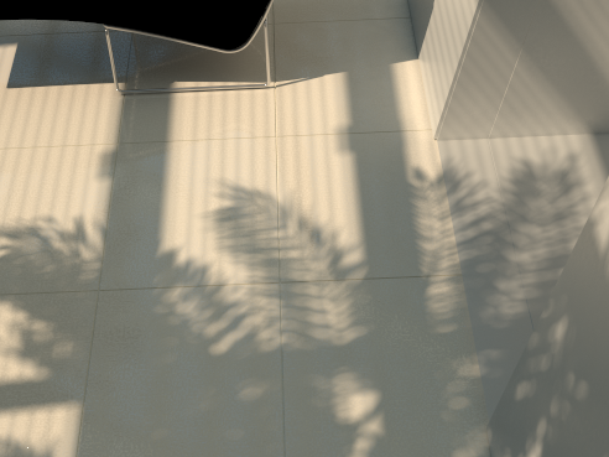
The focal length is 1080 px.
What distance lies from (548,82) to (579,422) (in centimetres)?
259

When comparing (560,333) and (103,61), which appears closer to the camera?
(560,333)

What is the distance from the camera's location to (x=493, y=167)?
5.57 metres

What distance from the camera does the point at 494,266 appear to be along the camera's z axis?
16.4 feet

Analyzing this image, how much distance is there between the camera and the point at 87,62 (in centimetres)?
646

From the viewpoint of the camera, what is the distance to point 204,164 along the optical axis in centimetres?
567

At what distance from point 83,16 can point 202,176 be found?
1.08m

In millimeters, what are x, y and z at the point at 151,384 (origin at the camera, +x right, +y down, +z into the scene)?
(-637, 638, 4465)

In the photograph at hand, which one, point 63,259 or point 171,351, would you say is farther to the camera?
point 63,259

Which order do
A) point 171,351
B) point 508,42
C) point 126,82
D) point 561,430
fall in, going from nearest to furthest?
point 561,430, point 171,351, point 508,42, point 126,82

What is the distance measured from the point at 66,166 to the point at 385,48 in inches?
77.2

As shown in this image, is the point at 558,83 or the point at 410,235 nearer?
the point at 410,235

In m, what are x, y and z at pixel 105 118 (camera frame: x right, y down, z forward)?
(-1.06, -0.57, 6.01)

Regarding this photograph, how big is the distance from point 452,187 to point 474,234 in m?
0.37

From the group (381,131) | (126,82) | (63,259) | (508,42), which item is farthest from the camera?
(126,82)

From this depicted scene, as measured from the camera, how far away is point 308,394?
439 centimetres

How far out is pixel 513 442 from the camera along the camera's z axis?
3898 mm

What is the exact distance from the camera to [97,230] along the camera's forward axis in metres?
5.27

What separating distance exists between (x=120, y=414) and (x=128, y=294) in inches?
28.7

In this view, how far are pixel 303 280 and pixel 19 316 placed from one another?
1279 mm

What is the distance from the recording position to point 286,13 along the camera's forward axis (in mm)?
6819

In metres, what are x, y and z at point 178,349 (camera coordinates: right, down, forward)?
(-0.54, 0.51, 4.62)

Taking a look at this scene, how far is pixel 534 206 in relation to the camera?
532 centimetres
